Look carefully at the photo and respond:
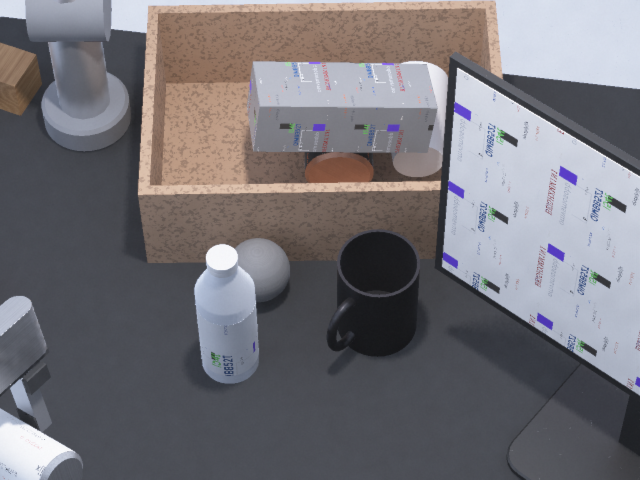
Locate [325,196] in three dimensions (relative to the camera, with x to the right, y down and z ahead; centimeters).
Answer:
(0.6, -4.4, 192.2)

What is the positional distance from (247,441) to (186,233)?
23.5 cm

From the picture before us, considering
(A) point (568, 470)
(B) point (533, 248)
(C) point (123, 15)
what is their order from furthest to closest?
(C) point (123, 15) → (A) point (568, 470) → (B) point (533, 248)

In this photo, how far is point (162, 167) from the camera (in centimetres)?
208.5

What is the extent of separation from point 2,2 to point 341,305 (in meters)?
1.598

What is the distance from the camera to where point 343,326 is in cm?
193.0

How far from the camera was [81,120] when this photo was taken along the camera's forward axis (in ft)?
6.836

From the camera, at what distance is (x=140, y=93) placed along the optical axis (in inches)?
84.71

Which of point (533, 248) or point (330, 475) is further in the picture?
point (330, 475)

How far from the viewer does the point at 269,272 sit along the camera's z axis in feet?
6.347

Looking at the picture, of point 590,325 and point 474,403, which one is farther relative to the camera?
point 474,403

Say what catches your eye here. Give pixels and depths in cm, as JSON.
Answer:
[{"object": "ball", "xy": [264, 267], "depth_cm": 193.3}, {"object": "bottle", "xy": [227, 318], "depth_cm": 182.7}]

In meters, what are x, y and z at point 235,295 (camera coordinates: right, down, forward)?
(-0.081, 0.053, 1.815)

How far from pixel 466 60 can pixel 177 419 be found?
1.697 ft

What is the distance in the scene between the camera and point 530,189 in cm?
166.1

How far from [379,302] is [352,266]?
0.084 meters

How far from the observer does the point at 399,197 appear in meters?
1.925

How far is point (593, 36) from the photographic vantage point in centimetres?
322.2
